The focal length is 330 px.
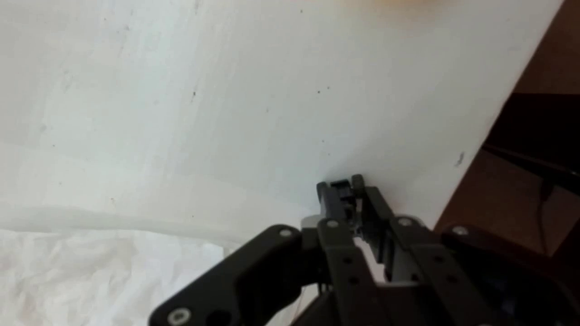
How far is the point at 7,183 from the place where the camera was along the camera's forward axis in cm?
18.1

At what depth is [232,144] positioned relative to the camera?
6.86 inches

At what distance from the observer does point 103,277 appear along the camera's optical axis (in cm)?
18.7

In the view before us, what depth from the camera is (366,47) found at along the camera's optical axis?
0.531ft

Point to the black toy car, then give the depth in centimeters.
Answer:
(343, 188), 17.3 centimeters

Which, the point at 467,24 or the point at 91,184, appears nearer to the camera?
the point at 467,24

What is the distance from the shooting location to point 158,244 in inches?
7.25

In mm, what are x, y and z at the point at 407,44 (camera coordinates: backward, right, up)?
(-161, 55, 59)

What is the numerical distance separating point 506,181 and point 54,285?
1108 millimetres

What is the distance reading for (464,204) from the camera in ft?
3.28

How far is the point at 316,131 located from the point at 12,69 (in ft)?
0.51

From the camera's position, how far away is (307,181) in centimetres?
17.8

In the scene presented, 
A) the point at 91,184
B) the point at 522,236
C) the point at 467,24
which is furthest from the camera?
the point at 522,236

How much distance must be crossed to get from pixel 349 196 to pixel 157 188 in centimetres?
10.3

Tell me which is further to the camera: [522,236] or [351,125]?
[522,236]

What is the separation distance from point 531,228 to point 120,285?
3.855ft

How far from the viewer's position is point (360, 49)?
162 mm

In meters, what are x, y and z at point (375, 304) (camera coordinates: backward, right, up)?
(-0.078, 0.019, -0.032)

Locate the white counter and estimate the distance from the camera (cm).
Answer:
[218,118], 17.1 cm
